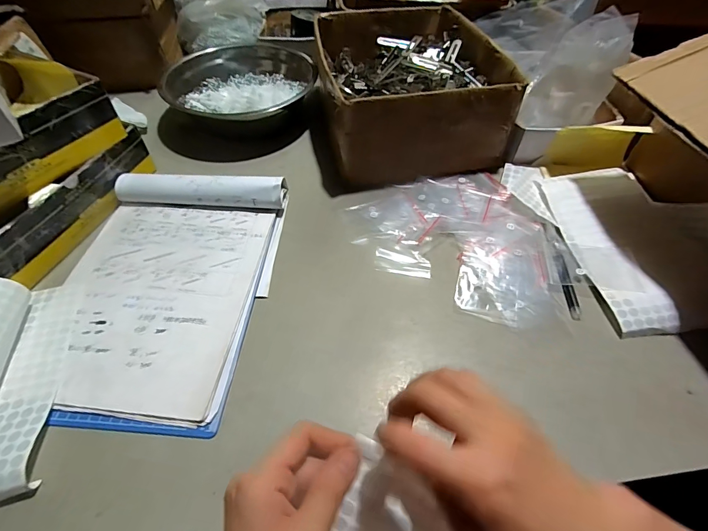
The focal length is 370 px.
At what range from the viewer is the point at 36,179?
407 millimetres

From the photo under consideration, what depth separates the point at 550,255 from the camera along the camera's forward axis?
1.487ft

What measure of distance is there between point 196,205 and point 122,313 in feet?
0.533

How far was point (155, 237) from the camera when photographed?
0.461 meters

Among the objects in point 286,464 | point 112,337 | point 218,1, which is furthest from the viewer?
point 218,1

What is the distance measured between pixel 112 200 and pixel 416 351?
427 millimetres

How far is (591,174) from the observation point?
52.5 centimetres

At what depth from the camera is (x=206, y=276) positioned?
43.1 centimetres

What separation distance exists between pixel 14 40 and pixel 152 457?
588 mm

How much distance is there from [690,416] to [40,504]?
0.566m

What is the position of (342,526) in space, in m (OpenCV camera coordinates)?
(-0.008, 0.182, 0.260)

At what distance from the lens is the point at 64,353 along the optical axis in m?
0.366

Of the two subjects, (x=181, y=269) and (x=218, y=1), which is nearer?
(x=181, y=269)

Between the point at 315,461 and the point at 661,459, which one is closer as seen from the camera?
the point at 315,461

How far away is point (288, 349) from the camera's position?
39.6 centimetres

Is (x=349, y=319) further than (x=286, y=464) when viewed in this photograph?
Yes

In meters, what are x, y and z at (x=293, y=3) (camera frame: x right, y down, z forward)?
(-0.136, -0.589, 0.839)

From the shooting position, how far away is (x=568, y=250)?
1.505ft

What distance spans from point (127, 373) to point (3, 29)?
537mm

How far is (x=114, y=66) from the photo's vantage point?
657mm

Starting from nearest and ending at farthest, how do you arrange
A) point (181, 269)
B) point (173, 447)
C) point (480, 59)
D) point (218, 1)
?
point (173, 447) → point (181, 269) → point (480, 59) → point (218, 1)

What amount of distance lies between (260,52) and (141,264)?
418mm

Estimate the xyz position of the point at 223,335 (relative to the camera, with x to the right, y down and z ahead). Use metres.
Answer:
(-0.134, 0.071, 0.382)
